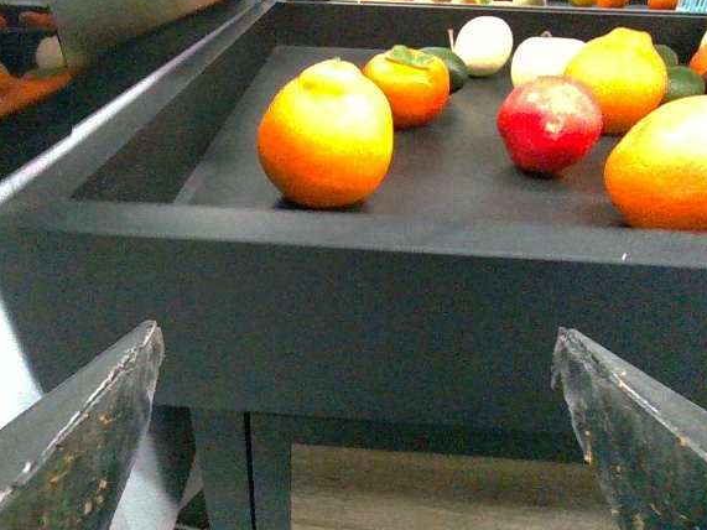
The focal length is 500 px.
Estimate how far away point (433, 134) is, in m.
0.47
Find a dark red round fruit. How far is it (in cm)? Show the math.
Location: (551, 123)
Endpoints: (530, 81), (572, 165)
Apparent span = sqrt((572 - 530)^2 + (165 - 81)^2) = 94 px
Actual span ≈ 7.1 cm
Depth = focal length * actual span / apparent span = 500 * 7.1 / 94 = 37.8 cm
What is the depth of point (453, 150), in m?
0.43
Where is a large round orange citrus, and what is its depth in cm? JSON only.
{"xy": [327, 134], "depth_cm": 28.0}
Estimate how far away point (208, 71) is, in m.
0.41
